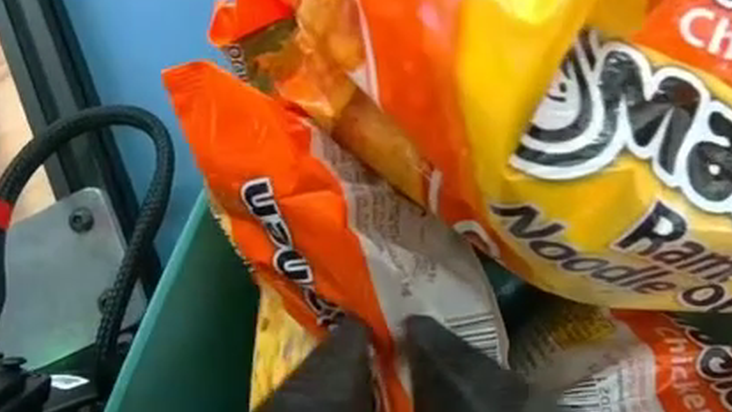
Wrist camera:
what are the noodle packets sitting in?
a green bin

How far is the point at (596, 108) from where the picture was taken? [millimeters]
85

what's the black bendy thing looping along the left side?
a cable or hose

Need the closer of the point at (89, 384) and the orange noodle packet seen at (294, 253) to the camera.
orange noodle packet seen at (294, 253)

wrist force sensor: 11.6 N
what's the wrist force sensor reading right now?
the wrist force sensor reads 11.6 N.

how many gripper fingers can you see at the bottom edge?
two

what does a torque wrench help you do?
tighten bolts to a set torque

